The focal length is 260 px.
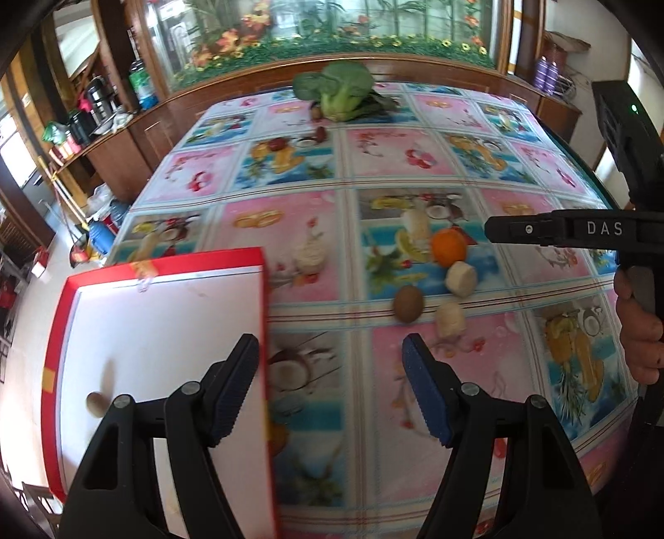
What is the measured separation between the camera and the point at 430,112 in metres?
0.367

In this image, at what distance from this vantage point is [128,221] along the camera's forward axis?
258mm

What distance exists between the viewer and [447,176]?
0.850 ft

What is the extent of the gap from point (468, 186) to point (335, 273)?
0.190 metres

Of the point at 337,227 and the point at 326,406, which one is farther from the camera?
the point at 337,227

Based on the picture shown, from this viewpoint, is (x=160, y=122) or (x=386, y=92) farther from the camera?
(x=160, y=122)

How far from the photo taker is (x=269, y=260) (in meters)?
0.216

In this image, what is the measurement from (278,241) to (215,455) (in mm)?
183

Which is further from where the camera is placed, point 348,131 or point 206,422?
point 348,131

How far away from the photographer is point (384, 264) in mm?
204

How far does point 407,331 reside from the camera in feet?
0.563

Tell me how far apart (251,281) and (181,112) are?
4.397 feet

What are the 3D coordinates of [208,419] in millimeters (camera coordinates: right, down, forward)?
(-37, 44, 62)

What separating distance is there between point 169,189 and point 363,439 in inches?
14.38

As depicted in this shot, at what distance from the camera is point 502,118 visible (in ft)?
1.188

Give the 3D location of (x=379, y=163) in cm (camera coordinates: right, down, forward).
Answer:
(6.0, -13.0, 27.9)

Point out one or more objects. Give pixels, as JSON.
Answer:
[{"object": "red box", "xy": [266, 332]}]

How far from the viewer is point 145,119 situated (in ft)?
2.856
